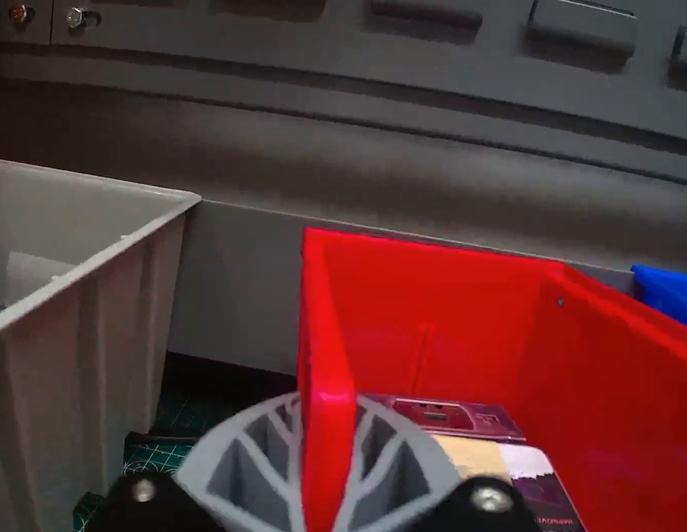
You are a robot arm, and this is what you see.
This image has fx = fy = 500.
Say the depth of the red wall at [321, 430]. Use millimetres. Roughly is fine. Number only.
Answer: 74
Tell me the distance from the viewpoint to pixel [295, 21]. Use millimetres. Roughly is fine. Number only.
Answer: 227
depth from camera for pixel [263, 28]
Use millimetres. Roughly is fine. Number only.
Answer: 229
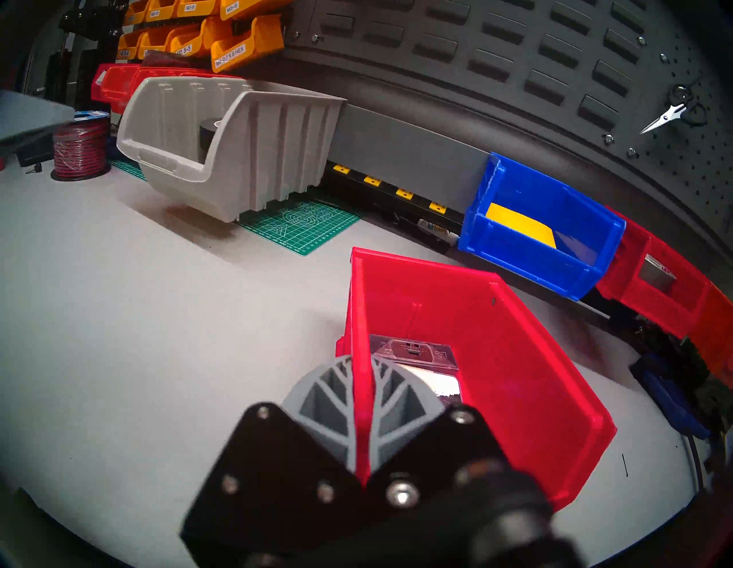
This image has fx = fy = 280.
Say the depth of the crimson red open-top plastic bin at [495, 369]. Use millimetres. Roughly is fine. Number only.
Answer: 176
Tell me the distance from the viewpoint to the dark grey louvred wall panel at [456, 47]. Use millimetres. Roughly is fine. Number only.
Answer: 306
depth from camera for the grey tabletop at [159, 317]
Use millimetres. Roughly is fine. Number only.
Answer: 189
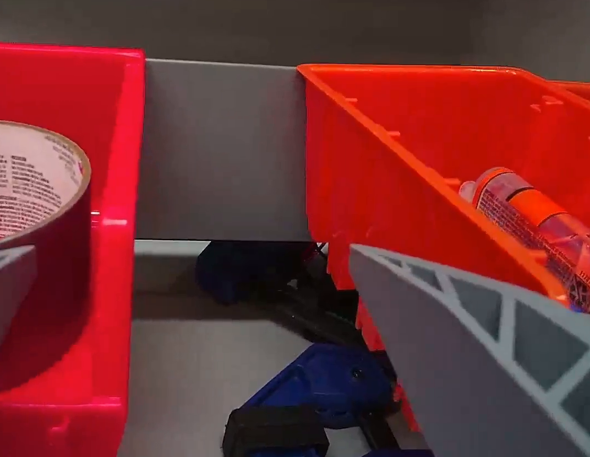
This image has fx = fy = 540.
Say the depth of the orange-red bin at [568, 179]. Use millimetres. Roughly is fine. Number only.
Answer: 199
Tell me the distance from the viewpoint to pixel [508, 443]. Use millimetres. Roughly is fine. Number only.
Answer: 79
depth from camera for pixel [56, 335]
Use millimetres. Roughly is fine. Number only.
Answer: 148
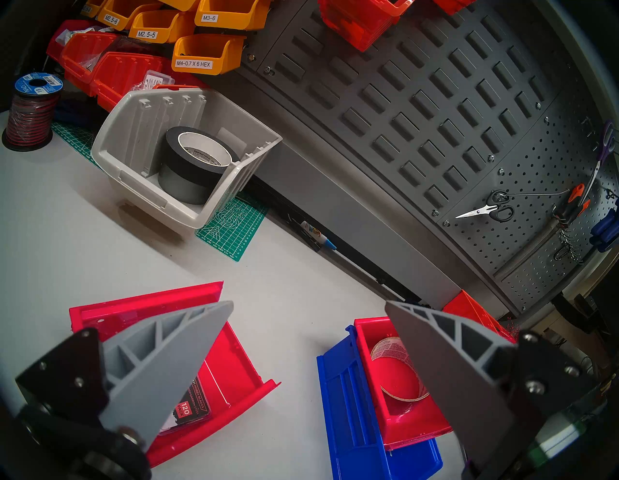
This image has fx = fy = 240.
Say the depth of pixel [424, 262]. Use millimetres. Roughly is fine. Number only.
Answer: 499
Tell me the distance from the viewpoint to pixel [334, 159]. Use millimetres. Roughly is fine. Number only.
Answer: 445
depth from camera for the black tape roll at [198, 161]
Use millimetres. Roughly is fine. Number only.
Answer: 288
